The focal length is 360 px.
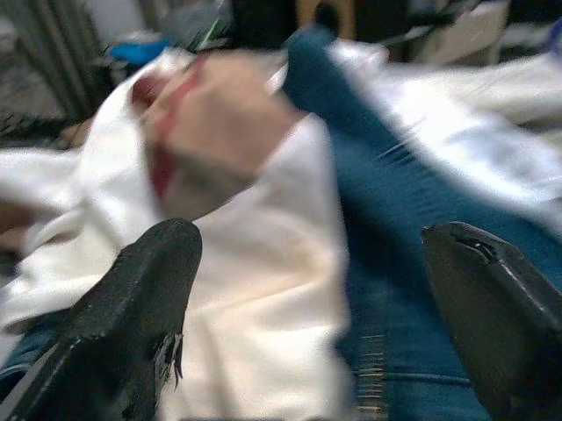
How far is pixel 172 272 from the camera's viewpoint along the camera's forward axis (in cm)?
8.0

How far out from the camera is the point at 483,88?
1.208ft

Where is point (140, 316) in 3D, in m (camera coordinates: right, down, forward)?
(-0.026, 0.019, 0.066)

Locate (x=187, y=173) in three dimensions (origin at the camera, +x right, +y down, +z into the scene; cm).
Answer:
(-4.9, -1.9, 18.0)

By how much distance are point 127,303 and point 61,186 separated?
19.8 centimetres

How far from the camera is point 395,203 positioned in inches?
7.04

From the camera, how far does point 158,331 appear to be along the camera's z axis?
72mm

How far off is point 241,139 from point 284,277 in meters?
0.07

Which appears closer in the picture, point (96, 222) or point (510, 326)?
point (510, 326)

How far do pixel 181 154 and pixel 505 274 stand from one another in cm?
15.0

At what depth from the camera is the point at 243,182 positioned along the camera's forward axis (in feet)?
0.58

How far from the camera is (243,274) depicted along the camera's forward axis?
161mm

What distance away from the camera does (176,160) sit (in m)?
0.18

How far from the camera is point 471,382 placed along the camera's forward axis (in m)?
0.08

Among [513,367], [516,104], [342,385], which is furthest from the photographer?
[516,104]

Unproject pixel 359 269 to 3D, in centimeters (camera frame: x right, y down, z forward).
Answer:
(3.7, 2.8, 17.4)

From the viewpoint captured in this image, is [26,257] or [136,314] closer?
[136,314]

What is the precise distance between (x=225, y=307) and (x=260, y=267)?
2.4 cm

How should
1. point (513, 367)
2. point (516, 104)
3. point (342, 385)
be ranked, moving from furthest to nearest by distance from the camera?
point (516, 104) > point (342, 385) > point (513, 367)

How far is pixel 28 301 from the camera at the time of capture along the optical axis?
0.17 meters

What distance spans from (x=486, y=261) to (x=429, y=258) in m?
0.03

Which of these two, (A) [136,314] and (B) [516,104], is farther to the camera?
(B) [516,104]

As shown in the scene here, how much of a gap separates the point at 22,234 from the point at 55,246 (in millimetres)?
51
